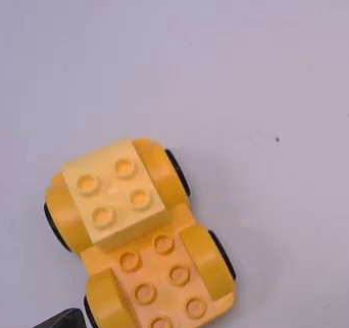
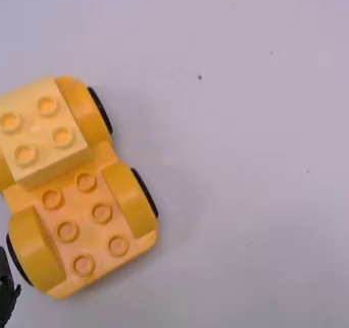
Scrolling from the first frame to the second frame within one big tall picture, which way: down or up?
Down
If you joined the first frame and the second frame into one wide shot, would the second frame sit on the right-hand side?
Yes
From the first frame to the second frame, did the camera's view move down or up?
Down
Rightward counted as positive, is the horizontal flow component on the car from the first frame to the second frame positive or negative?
Negative
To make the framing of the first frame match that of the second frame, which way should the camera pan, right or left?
Right
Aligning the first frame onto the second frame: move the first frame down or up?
Up
